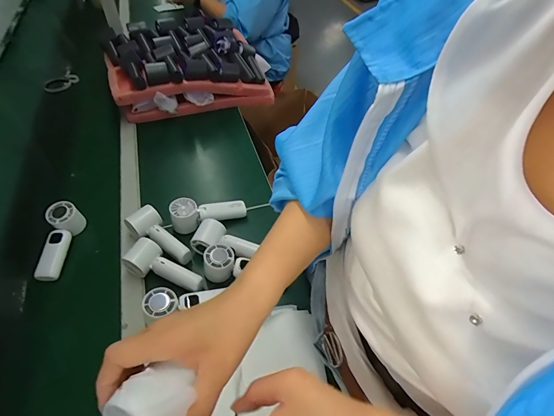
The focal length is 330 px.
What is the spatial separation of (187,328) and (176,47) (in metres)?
0.983

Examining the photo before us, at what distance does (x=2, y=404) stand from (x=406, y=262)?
25.80 inches

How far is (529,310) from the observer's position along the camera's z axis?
0.170 m

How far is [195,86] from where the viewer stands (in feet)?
3.025

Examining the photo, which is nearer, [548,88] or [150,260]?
[548,88]

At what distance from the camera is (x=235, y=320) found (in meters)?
0.273

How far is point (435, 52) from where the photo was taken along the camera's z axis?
8.25 inches

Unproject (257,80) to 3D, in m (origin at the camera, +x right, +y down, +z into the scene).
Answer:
(-0.059, -0.383, 1.003)

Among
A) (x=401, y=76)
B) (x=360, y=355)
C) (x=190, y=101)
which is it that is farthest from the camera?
(x=190, y=101)

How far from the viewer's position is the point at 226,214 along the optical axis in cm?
71.2

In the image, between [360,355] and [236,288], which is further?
[360,355]

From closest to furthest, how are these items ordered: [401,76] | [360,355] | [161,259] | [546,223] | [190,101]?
[546,223] → [401,76] → [360,355] → [161,259] → [190,101]

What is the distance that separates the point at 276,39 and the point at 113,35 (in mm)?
765

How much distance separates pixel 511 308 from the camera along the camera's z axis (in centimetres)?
17.7

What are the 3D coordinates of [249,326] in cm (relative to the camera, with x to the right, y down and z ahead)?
(-2.3, 9.9, 27.8)

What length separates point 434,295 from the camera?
22.0cm

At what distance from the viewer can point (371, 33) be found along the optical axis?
24.6cm

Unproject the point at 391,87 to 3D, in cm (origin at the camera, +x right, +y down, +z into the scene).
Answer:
(7.6, -8.0, 22.2)

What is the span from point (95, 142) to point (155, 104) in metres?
0.381

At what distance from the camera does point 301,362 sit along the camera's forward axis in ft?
1.815

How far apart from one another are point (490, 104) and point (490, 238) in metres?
0.073

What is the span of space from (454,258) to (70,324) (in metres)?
0.657

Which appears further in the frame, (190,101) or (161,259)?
(190,101)
